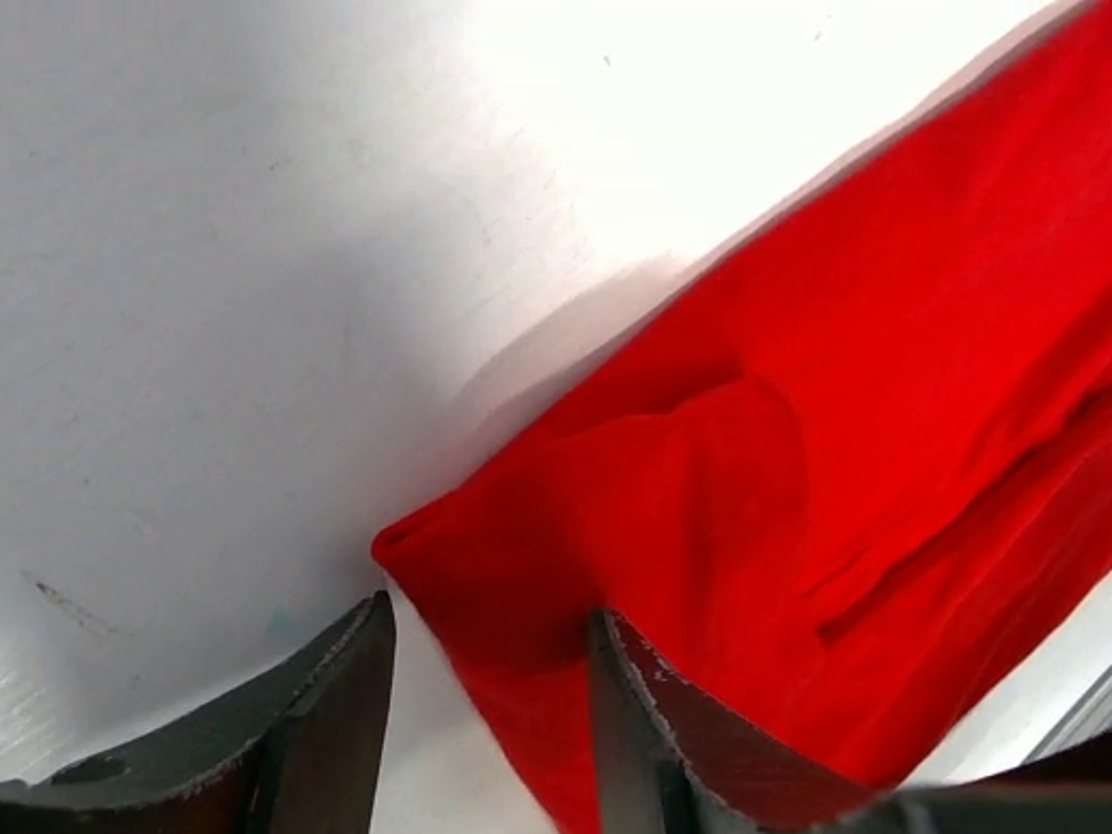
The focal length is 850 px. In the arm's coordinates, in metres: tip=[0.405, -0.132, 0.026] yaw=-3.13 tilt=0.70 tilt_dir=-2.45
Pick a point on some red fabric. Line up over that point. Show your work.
Red fabric: at (858, 468)
Going straight down, the gripper lands at: (463, 598)
Offset right in the image ≈ 0.107 m
Offset up in the image ≈ 0.004 m
Image right, in the arm's axes = (cos(yaw), sin(yaw)) = (cos(-3.13), sin(-3.13)) = (-1.000, -0.012)
Image up, in the arm's axes = (-sin(yaw), cos(yaw)) = (0.012, -1.000)
Move = offset right · image right + offset up · image up = 0.107 · (-1.000, -0.012) + 0.004 · (0.012, -1.000) = (-0.107, -0.005) m
Target = tip + move = (0.405, -0.132) + (-0.107, -0.005) = (0.298, -0.137) m
Length of the move = √((-0.107)² + (-0.005)²) = 0.107 m
Lined up before moving (within 0.02 m)? 0.107 ≥ 0.02, so no
